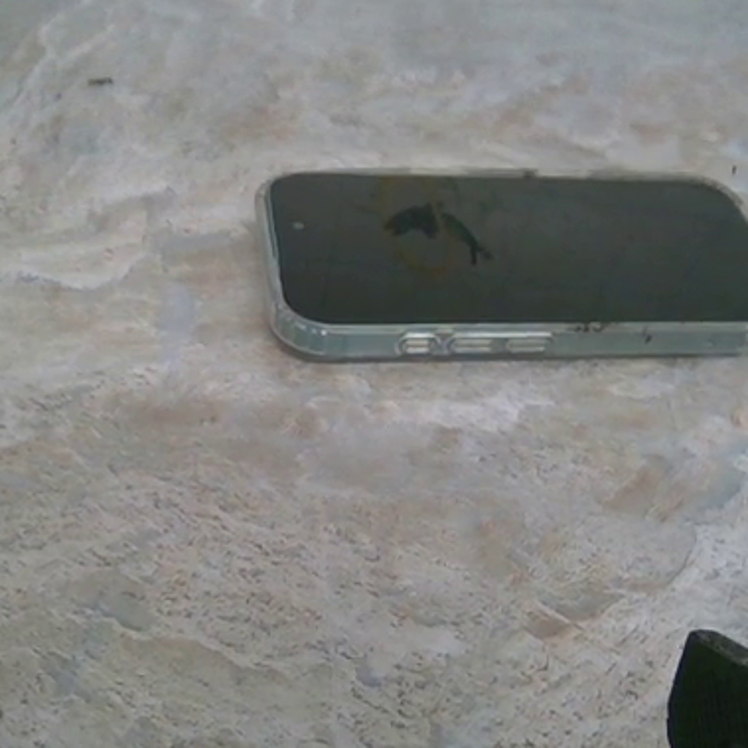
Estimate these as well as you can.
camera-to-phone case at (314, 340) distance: 19 cm
